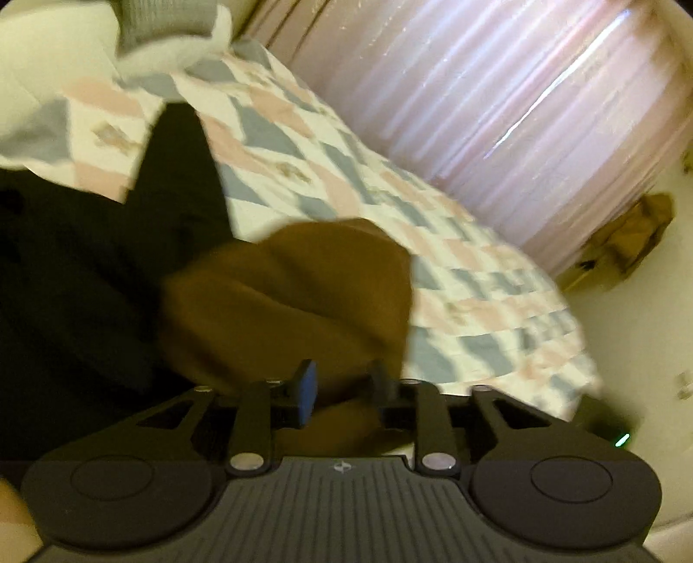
[INFO] Distance (the quilt at (477,282), the spot at pixel (295,154)) (centimeters): 64.4
[INFO] depth to the black garment at (87,282) (centimeters): 18.8
[INFO] the quilt at (477,282) camera distance (centimeters): 93.5
[INFO] depth gap the pink curtain at (498,108) vs the spot at pixel (295,154) (centimeters): 78.6
[INFO] the spot at pixel (458,150) distance from lens (centimeters): 164.6
[INFO] 3D distance between the pink curtain at (498,108) and the black garment at (87,282) (centimeters): 188.9
[INFO] the spot at pixel (458,150) to the spot at pixel (425,145) dist (centimeters): 19.6
[INFO] estimated depth of the spot at pixel (425,145) (centimeters): 164.7
